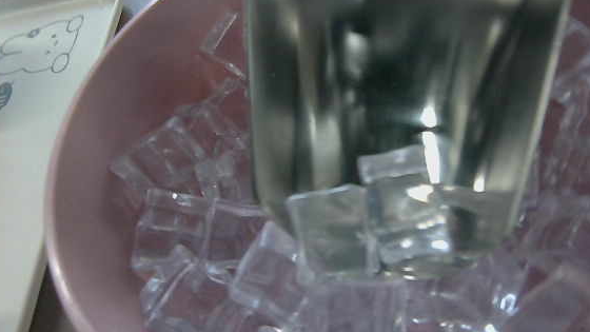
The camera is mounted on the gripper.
the ice at (336,241) how wide
Give it in cm. Roughly is fine. Just the number.
=> 2
